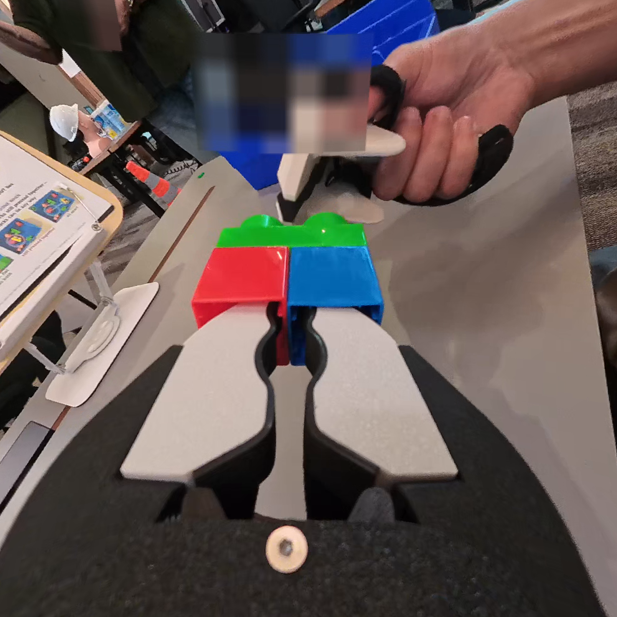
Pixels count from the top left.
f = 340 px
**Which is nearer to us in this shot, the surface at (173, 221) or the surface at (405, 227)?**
Between the surface at (173, 221) and the surface at (405, 227), the one more in the foreground is the surface at (405, 227).

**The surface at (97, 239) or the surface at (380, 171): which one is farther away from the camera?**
Of the two, the surface at (97, 239) and the surface at (380, 171), the farther is the surface at (97, 239).

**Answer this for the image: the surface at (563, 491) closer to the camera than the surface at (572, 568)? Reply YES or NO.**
NO.

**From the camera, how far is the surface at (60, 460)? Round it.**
From the viewpoint of this photo, the surface at (60, 460) is 6 centimeters away.

